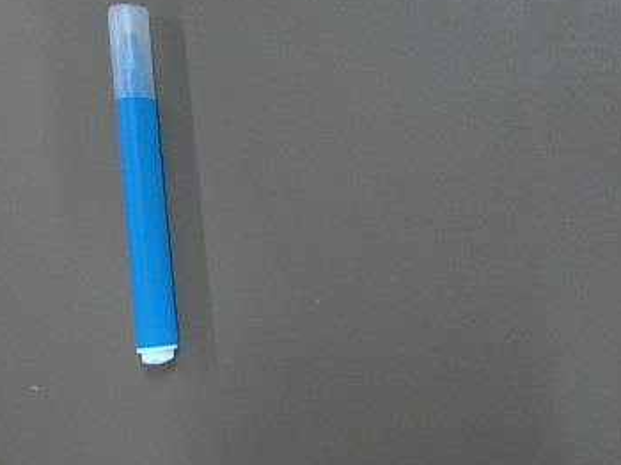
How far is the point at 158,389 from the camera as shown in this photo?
30.9 cm

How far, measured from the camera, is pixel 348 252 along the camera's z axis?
0.297 meters

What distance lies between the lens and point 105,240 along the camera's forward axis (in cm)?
31.6

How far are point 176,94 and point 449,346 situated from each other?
13.9 centimetres

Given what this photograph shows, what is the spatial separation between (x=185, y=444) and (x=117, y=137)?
12.0 centimetres

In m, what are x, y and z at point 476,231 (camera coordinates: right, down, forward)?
(0.058, 0.000, 0.288)

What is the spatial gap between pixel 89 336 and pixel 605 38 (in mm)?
218

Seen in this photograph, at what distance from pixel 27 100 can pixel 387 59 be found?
0.472 ft

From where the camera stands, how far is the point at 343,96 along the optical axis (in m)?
0.300

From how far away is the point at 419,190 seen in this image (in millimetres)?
293

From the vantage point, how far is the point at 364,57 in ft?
0.982

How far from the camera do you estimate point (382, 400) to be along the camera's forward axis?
292 millimetres

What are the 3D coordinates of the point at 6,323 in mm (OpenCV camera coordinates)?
(-119, 36, 323)

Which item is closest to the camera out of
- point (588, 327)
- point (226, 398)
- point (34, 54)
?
point (588, 327)

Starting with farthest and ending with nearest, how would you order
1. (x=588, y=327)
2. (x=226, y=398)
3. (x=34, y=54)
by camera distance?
(x=34, y=54), (x=226, y=398), (x=588, y=327)

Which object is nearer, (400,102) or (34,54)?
(400,102)

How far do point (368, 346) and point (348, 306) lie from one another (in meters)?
0.016

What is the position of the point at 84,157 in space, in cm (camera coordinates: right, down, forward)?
(-8.8, -2.9, 32.0)

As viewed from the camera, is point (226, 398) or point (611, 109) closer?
point (611, 109)

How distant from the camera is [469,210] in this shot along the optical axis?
289 millimetres

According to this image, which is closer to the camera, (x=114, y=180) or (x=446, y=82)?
(x=446, y=82)

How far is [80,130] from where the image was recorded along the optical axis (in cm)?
32.1

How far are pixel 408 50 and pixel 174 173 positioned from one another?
99mm
